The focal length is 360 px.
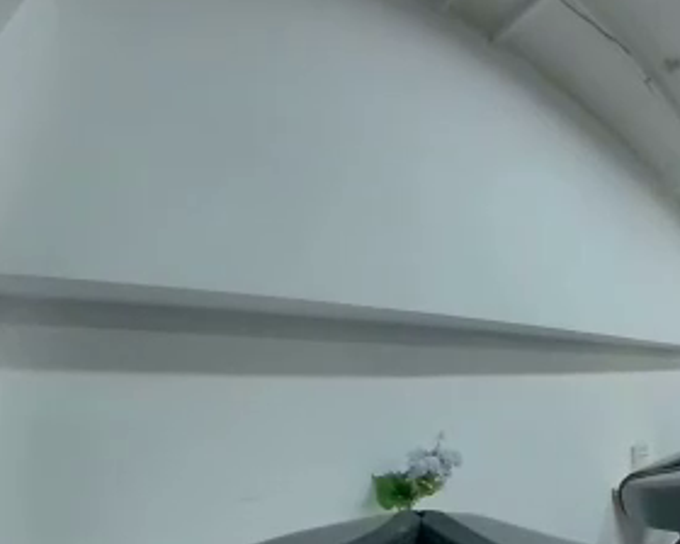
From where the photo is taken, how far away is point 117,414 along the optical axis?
0.72 meters

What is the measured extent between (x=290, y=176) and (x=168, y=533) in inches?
33.77

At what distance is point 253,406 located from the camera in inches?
32.88

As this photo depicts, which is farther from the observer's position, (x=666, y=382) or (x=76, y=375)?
(x=666, y=382)

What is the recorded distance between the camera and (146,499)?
67.1 cm

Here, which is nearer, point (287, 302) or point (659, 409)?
point (287, 302)

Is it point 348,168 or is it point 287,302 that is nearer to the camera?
point 287,302

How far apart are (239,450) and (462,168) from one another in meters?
1.11

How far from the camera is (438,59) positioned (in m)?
1.44

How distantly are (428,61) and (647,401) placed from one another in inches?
85.68

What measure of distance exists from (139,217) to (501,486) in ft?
4.21

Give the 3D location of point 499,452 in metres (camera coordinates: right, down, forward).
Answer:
(0.527, 0.611, 1.058)

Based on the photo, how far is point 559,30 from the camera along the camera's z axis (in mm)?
1738

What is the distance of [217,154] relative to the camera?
0.85 m

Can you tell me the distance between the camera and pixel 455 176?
1.20 m

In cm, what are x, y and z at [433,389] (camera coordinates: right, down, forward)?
(27.9, 35.8, 104.7)

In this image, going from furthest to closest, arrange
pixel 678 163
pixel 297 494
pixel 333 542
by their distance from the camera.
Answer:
pixel 678 163
pixel 297 494
pixel 333 542

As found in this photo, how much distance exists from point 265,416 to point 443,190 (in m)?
0.84

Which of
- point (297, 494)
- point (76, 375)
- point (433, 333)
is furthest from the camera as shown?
point (433, 333)

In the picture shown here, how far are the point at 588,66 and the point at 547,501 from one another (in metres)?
2.52

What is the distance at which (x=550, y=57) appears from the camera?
1.92 meters

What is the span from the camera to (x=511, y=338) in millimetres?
1258

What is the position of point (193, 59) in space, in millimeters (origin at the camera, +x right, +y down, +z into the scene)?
(-396, -560, 924)
